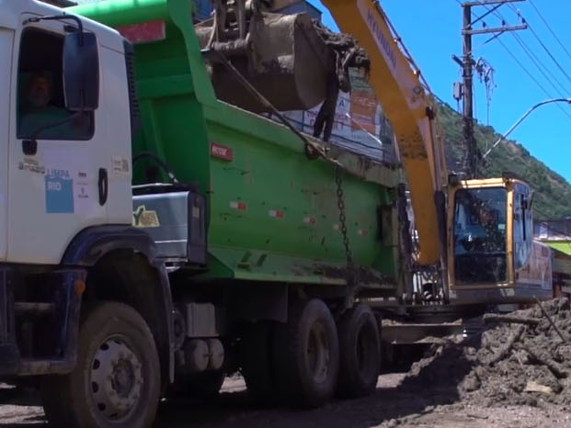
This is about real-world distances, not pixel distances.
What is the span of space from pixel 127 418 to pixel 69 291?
120cm

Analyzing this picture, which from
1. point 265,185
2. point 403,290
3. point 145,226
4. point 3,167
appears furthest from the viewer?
point 403,290

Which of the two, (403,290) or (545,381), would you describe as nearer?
(545,381)

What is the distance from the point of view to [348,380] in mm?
11545

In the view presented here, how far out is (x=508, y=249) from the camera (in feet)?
55.7

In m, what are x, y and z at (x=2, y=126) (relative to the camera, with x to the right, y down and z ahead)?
(-1.77, -0.55, 6.42)

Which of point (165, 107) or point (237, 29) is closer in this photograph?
point (165, 107)

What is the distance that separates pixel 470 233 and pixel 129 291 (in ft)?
34.7

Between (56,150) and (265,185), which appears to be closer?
(56,150)

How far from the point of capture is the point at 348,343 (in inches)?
452

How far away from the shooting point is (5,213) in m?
6.34

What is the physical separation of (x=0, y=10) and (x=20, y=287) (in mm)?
1787

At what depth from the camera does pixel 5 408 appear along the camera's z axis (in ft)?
35.1

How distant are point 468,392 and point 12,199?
21.2 feet

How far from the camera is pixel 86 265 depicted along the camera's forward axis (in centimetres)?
687

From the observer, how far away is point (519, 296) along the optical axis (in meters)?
17.1

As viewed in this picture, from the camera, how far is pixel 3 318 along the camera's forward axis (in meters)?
6.19

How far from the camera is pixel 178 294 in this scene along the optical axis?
8736 mm

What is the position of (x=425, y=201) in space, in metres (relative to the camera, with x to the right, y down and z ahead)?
(1.94, -0.17, 14.10)

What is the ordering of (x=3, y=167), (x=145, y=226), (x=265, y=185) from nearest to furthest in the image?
(x=3, y=167) < (x=145, y=226) < (x=265, y=185)

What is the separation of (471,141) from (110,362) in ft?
73.7

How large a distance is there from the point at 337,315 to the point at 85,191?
17.2 ft

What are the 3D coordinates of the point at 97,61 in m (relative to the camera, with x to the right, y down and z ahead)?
(-1.25, -1.02, 6.81)
